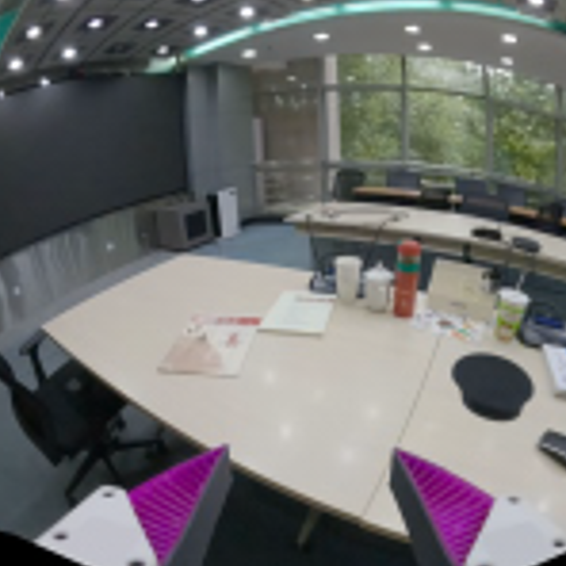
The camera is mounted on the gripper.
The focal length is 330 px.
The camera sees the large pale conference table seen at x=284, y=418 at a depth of 60cm.
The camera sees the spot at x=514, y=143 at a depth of 398cm.
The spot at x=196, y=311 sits 107cm from the camera.
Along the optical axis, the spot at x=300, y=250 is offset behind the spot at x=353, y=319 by 314cm.
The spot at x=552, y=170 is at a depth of 376cm.
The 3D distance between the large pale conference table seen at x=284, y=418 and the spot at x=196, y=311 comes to 57cm.
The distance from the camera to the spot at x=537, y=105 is 346cm.
